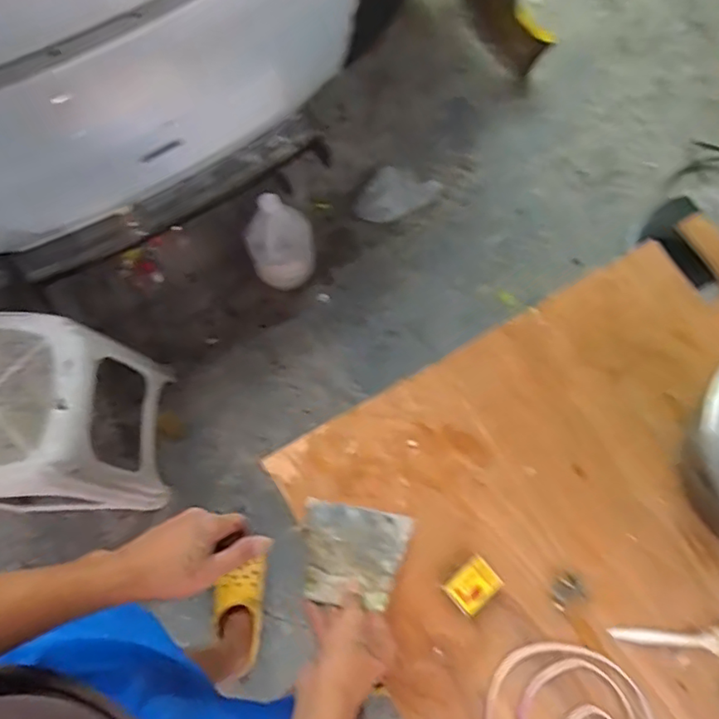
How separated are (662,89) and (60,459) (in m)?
1.87

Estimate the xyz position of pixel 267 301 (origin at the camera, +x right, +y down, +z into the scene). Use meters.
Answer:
(-0.244, -0.153, 1.477)

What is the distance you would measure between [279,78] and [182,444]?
0.85 meters

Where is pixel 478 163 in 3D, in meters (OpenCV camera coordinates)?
(0.343, -0.566, 1.617)

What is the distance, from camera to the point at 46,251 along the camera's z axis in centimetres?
114.3

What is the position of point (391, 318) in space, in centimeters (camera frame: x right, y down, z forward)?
(8.7, -11.2, 150.7)

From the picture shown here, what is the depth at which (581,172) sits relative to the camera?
1619 mm

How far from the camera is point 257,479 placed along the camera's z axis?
1386 mm

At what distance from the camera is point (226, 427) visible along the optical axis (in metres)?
1.40

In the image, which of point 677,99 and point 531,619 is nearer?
point 531,619

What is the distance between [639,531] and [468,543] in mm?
178

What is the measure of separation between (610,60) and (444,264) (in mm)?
883

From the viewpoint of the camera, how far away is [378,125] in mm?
1661

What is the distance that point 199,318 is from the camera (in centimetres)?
147.5

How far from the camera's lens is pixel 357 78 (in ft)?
5.64

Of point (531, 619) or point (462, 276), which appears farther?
point (462, 276)

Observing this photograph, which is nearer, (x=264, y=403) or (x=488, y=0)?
(x=264, y=403)

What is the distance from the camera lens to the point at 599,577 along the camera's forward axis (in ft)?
1.89

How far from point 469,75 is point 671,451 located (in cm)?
144.8

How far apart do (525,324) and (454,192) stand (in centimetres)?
101.9

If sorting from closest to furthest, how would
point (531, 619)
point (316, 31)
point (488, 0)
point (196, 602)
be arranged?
point (531, 619), point (316, 31), point (196, 602), point (488, 0)

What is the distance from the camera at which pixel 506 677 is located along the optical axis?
1.831 feet

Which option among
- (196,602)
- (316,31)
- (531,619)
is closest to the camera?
(531,619)
